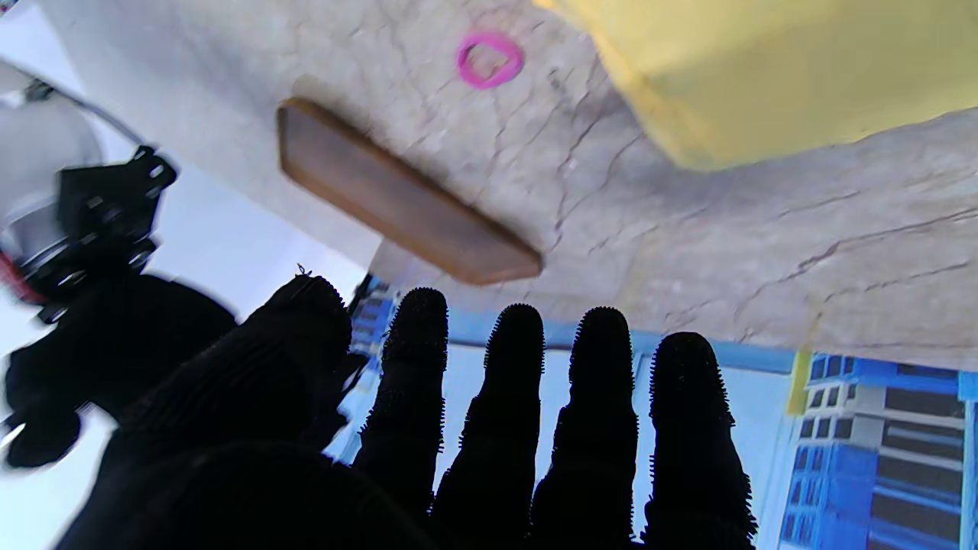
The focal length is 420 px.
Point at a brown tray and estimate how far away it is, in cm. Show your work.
Pixel: (405, 194)
Opposite edges: (276, 123), (515, 280)
Size in the image = √((515 - 276)² + (280 - 123)²) = 286 px
True size ≈ 31.1 cm
Depth = focal length · true size / size in the image = 420 · 31.1 / 286 = 45.7 cm
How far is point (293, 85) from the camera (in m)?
0.356
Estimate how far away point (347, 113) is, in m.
0.358
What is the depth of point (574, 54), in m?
0.210
